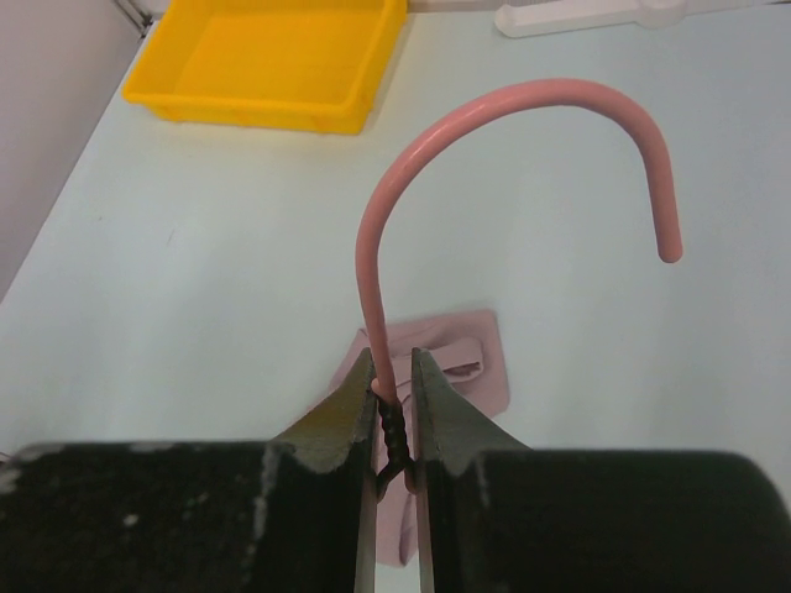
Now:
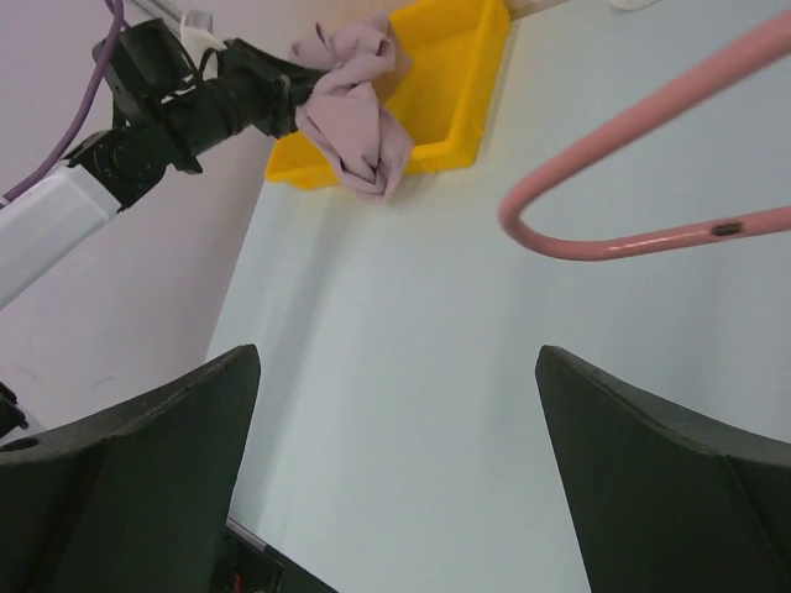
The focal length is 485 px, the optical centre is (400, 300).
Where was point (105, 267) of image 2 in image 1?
out of view
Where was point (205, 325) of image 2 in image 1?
[7, 252]
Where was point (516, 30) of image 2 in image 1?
[411, 22]
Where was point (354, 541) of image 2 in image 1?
hidden
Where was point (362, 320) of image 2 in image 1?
[228, 265]
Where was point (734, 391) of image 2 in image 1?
[553, 347]
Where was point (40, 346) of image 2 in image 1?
out of view
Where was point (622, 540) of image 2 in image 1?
on the gripper
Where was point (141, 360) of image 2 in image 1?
out of view
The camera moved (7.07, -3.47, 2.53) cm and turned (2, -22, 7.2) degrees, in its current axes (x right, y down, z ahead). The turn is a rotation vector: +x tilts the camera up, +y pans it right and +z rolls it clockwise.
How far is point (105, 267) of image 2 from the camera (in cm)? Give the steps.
Match in image 1: out of view, so can't triangulate
Estimated depth ≈ 76.9 cm
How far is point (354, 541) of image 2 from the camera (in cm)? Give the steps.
Match in image 1: hidden, so can't triangulate
Estimated depth ≈ 50.8 cm
